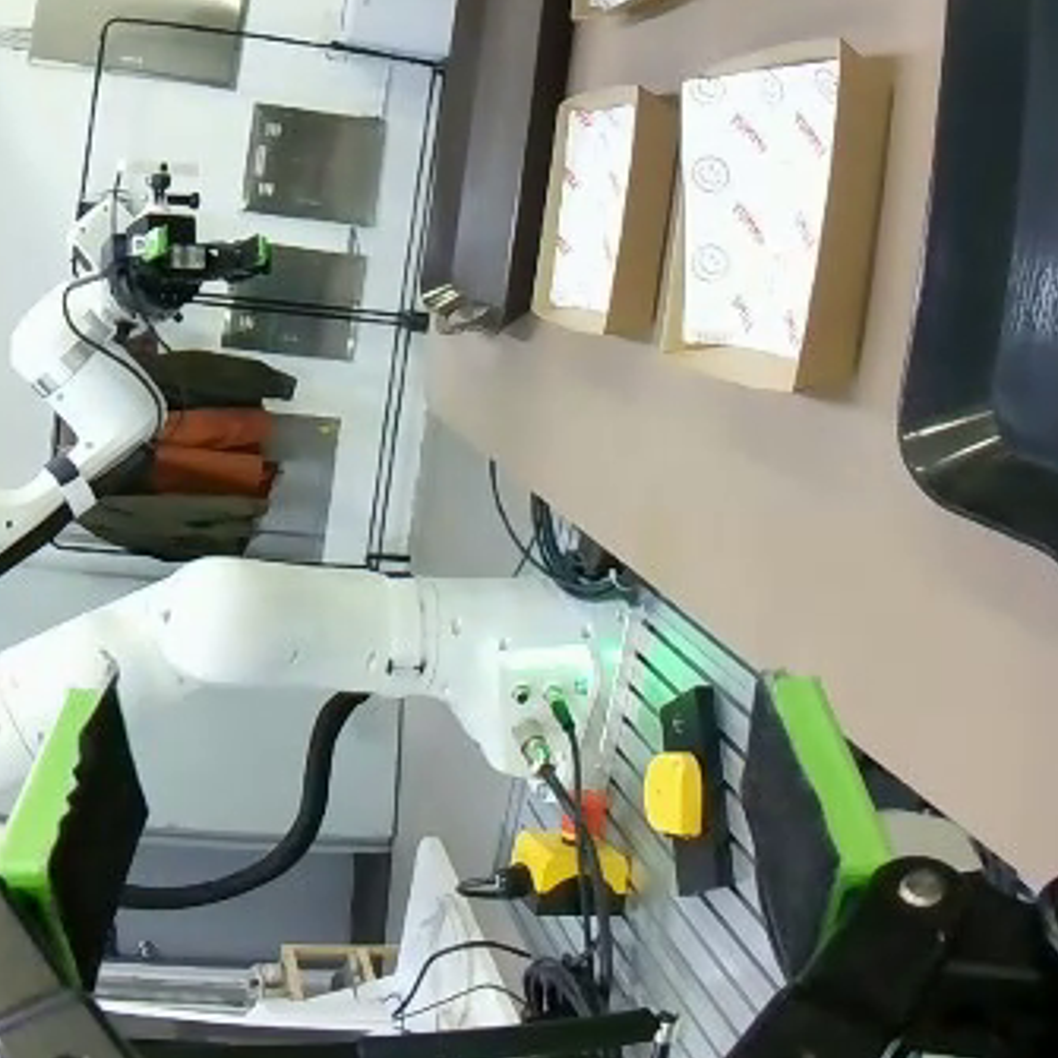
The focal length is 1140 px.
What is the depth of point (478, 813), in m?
3.550
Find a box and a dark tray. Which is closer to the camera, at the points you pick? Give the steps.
Box: at (800, 279), depth ≈ 46.6 cm
Dark tray: at (484, 137), depth ≈ 101.1 cm
Comparison: 46.6 < 101.1
Closer to the camera: box
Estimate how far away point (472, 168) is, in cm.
103.1
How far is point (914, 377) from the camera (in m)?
0.365
